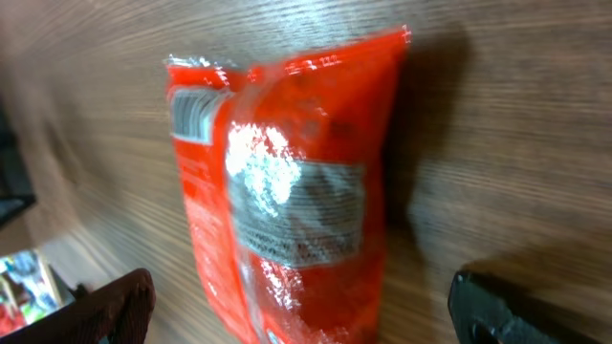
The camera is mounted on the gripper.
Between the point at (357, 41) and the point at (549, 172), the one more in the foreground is the point at (549, 172).
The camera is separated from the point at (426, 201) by 95 mm.
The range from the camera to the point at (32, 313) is 1704 mm.
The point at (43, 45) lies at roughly 284 mm from the camera.
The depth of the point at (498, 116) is 77 mm.
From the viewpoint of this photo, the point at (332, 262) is 84 mm away.
